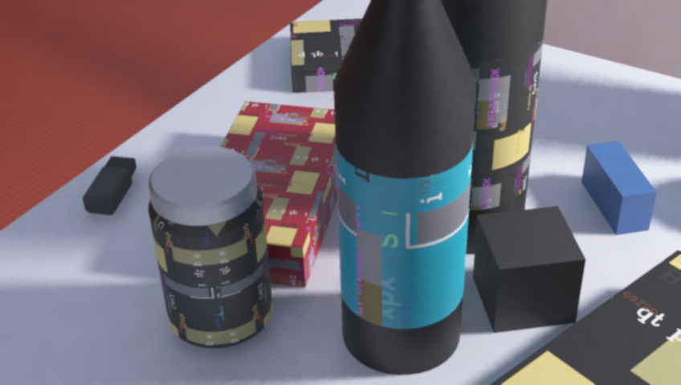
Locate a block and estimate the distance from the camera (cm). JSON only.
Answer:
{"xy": [528, 269], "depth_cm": 61.0}

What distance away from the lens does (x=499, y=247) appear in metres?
0.623

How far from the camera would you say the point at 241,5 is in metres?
2.564

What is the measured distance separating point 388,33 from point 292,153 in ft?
0.858

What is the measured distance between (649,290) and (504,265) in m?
0.093

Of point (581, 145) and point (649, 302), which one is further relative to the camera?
point (581, 145)

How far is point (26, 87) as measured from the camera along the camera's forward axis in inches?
89.00

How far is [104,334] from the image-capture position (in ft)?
2.127

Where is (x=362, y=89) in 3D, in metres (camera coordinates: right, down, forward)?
(0.011, -0.052, 0.505)

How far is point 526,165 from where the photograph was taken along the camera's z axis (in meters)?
0.682

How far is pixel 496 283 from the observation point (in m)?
0.618

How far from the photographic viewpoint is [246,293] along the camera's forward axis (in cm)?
61.1

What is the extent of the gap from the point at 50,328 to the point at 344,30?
409 mm

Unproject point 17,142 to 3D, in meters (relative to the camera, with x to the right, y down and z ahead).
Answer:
(-0.675, -0.105, 2.083)

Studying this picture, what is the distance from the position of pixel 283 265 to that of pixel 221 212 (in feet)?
0.367

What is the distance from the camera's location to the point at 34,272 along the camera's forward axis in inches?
27.52

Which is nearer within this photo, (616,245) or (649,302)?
(649,302)

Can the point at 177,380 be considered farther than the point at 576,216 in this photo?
No

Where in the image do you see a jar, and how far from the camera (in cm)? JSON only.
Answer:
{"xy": [211, 246], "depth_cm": 57.8}
